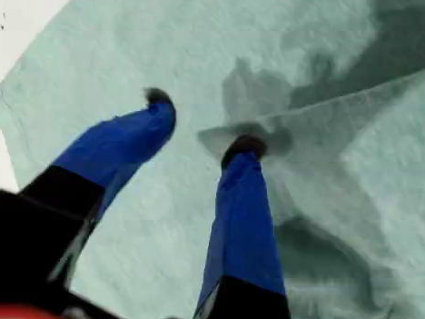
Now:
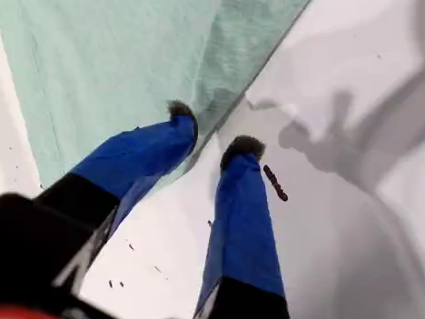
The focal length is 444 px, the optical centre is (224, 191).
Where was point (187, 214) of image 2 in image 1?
out of view
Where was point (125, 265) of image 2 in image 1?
out of view
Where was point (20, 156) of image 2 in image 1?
out of view
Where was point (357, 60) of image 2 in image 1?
out of view
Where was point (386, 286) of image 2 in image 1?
out of view
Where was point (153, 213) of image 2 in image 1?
out of view
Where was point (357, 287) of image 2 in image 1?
out of view
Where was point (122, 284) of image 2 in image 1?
out of view
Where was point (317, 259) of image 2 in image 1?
out of view
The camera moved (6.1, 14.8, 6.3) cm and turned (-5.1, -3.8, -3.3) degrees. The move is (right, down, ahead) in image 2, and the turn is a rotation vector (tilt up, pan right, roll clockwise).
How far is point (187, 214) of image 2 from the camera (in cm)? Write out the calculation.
Same point in image 1: out of view, so can't triangulate
Depth ~ 20.2 cm
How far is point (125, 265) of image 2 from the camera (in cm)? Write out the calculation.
Same point in image 1: out of view, so can't triangulate
Depth ~ 23.4 cm
